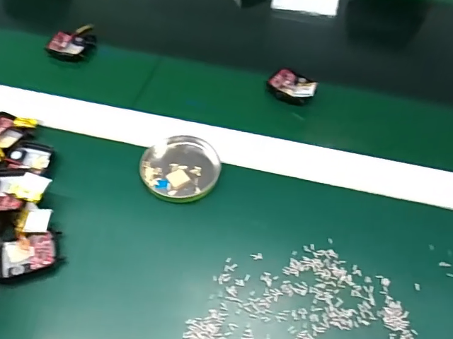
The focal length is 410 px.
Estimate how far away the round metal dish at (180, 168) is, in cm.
35.9
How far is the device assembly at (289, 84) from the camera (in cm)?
43.0
